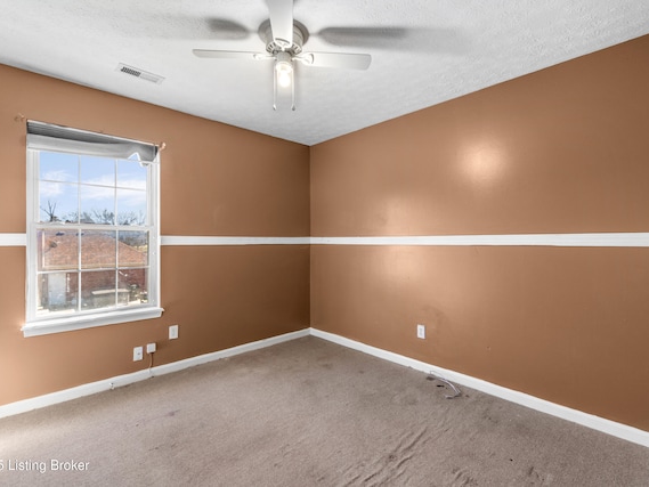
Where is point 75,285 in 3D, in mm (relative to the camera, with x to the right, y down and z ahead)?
(-2074, 352, 2675)

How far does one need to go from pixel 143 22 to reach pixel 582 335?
3.47 meters

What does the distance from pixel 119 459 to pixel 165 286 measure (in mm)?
1506

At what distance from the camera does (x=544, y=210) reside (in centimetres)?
235

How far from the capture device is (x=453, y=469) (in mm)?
1804

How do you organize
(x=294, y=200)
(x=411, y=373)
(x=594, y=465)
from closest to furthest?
1. (x=594, y=465)
2. (x=411, y=373)
3. (x=294, y=200)

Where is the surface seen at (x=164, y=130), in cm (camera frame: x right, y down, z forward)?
(-153, -108, 306)

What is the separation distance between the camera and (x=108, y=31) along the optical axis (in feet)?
6.44

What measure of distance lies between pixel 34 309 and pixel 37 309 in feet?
0.05

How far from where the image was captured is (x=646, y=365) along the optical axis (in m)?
1.95

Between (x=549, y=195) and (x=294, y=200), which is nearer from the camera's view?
(x=549, y=195)

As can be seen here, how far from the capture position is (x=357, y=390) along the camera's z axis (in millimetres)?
2716

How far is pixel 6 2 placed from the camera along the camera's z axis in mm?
1732

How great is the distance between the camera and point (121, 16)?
72.2 inches

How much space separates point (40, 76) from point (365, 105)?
2.62 meters

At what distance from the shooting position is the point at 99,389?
2.69 meters

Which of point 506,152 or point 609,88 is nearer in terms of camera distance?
point 609,88

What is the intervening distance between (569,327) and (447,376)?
3.59ft

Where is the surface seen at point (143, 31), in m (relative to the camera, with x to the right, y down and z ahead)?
(-1.11, -1.30, 1.96)

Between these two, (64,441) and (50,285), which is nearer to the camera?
(64,441)

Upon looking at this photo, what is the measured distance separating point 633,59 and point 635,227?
106cm

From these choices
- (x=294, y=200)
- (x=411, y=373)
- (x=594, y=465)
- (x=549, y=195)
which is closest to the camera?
(x=594, y=465)

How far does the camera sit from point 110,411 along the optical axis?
2.40 meters
